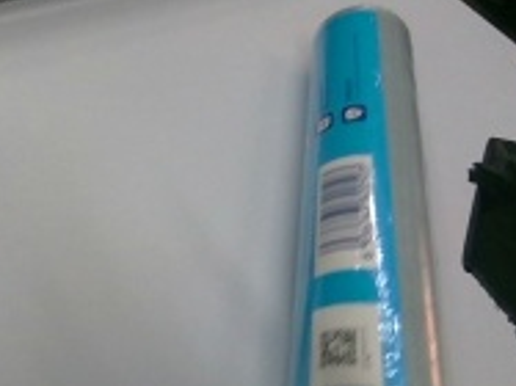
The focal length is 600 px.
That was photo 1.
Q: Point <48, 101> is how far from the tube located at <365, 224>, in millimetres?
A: Roughly 174 millimetres
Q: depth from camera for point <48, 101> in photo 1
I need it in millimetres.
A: Roughly 307 millimetres
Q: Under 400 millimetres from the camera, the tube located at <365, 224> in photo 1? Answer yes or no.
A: Yes
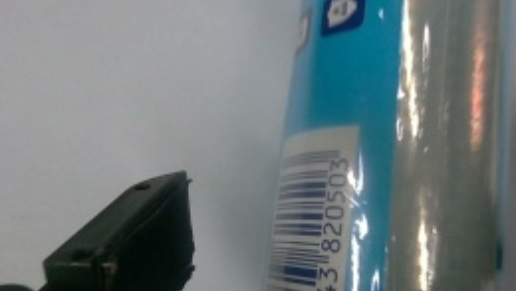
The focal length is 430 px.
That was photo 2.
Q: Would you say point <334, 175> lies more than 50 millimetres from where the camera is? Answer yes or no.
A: Yes
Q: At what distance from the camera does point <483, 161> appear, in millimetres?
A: Roughly 89 millimetres
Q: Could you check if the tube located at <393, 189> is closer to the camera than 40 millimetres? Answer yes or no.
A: No
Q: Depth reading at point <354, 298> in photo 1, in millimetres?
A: Roughly 239 millimetres
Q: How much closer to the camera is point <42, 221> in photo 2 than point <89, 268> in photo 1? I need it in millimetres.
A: 103 millimetres
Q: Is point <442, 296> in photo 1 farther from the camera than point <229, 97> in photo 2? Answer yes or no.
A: Yes
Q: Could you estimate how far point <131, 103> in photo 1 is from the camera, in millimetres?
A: Roughly 329 millimetres
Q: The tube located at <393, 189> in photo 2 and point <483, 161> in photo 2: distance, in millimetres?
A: Roughly 22 millimetres
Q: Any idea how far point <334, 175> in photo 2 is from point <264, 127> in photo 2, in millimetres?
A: Roughly 67 millimetres
